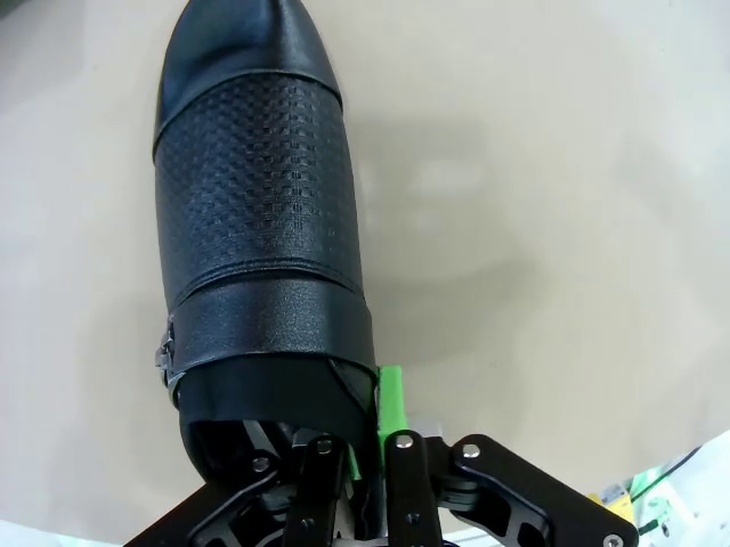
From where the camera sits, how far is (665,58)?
0.564 feet

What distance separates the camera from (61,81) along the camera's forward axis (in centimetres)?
16.3

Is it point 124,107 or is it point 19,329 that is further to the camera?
point 19,329

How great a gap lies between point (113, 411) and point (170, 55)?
0.669ft

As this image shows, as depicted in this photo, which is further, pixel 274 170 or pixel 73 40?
pixel 73 40

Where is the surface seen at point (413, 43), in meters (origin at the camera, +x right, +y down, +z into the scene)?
(0.022, -0.111, 0.171)

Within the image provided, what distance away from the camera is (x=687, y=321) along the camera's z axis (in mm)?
214

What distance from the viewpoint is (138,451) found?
0.22m

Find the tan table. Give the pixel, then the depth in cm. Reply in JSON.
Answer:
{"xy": [570, 228], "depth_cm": 19.6}

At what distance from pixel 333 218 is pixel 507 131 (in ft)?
0.35

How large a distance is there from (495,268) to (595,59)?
0.13m

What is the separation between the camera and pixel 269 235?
12.1 cm

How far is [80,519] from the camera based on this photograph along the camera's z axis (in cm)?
24.0

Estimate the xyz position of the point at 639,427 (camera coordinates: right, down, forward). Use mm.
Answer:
(191, 103, 233)

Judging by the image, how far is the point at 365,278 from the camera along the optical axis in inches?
7.82

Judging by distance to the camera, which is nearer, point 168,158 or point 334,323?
point 334,323

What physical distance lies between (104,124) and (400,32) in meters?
0.15

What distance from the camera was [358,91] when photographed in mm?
176
